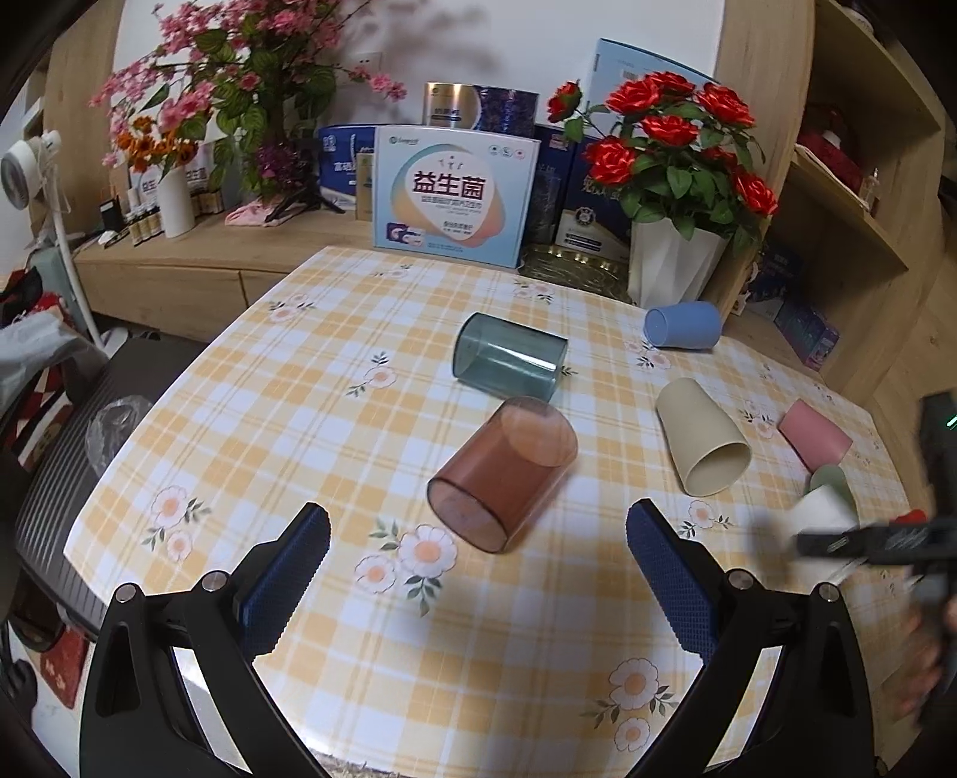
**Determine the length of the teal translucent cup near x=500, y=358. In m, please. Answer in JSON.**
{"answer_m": 0.094}

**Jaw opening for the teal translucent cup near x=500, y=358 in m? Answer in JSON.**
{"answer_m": 0.067}

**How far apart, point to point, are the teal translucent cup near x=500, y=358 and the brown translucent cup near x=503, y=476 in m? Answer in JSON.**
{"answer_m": 0.124}

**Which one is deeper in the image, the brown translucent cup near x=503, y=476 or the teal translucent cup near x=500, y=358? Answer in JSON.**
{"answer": "teal translucent cup"}

